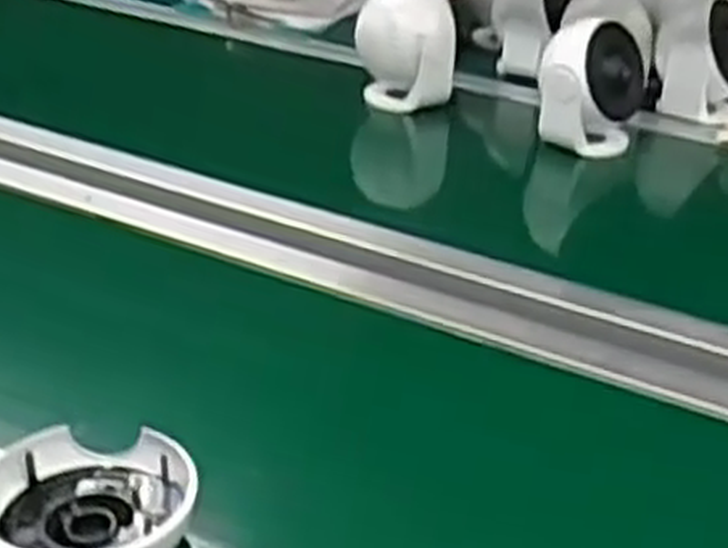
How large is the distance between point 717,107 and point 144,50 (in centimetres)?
79.3

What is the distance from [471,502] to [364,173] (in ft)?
1.616

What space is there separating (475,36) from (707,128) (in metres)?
0.387

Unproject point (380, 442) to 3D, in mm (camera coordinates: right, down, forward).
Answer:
(15, 149, 984)

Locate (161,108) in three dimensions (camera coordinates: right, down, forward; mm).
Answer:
(-288, -235, 1621)

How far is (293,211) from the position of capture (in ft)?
3.639

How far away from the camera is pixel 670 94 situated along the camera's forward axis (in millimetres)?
1247

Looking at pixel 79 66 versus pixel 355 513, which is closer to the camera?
pixel 355 513

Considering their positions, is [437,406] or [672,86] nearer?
[437,406]

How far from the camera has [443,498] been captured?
963 millimetres

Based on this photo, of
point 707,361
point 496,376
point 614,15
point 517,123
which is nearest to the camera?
point 707,361

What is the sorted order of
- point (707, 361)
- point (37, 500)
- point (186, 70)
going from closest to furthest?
1. point (37, 500)
2. point (707, 361)
3. point (186, 70)

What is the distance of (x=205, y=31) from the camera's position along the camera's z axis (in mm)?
1559

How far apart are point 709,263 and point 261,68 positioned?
2.155 ft

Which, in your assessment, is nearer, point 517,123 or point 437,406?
point 437,406

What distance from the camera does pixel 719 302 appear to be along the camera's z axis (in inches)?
54.68

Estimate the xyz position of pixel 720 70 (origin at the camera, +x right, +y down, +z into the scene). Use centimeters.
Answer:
(38.3, -21.8, 119.8)

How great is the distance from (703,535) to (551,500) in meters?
0.126

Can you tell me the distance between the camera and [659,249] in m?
1.339

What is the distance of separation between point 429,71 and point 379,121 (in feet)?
0.308

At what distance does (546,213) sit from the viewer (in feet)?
3.970

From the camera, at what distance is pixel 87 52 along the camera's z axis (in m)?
1.612

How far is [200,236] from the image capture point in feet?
3.498
